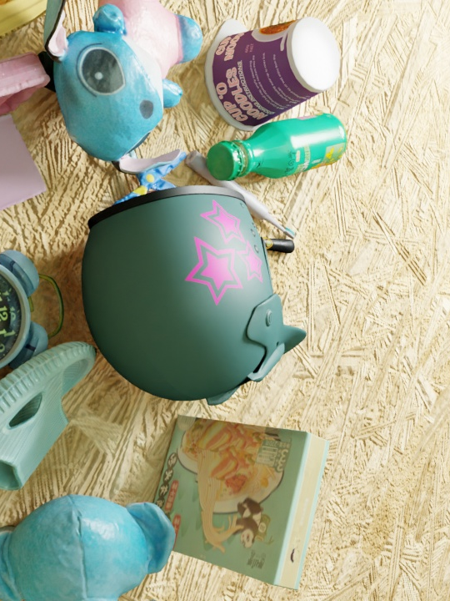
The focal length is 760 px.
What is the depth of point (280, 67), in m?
0.836
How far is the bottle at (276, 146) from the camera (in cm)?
92.4
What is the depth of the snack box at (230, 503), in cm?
77.9
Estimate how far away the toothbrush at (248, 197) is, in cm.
92.7
